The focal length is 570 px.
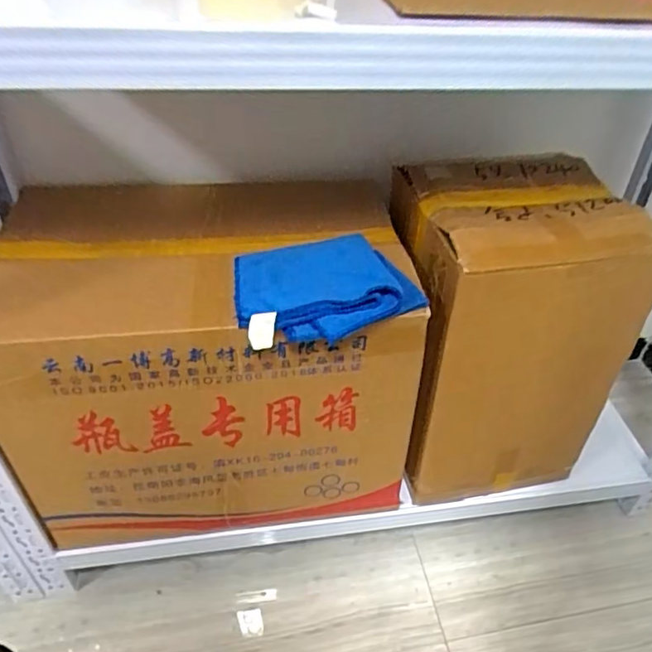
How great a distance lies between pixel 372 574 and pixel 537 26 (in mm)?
934

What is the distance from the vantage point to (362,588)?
3.464 ft

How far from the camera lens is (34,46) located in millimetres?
505

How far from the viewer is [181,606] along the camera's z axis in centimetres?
103.6

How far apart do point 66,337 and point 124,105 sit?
39.9 centimetres

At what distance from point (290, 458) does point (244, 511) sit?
157 mm

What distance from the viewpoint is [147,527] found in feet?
3.118

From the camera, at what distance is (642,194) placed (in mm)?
1094

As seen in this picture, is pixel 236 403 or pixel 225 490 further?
pixel 225 490

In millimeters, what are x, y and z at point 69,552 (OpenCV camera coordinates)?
(-430, 380, 973)

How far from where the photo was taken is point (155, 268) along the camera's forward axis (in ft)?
2.697

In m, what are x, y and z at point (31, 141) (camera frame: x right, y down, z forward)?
(-0.484, -0.304, 0.988)

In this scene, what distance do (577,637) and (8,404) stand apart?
100.4 cm

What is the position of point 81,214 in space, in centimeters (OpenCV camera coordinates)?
(-40.8, -18.5, 99.4)

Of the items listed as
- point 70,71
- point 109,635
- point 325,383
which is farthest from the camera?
point 109,635

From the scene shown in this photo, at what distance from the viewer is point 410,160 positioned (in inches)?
36.92

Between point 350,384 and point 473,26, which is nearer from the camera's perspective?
point 473,26

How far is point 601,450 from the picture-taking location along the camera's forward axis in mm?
1130

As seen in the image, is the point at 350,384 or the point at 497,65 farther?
the point at 350,384

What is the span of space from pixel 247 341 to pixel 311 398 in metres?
0.139

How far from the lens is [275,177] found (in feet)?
3.396

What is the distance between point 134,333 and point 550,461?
74.4cm

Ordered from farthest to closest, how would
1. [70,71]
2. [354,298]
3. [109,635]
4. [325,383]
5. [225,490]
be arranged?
[109,635] > [225,490] > [325,383] > [354,298] > [70,71]
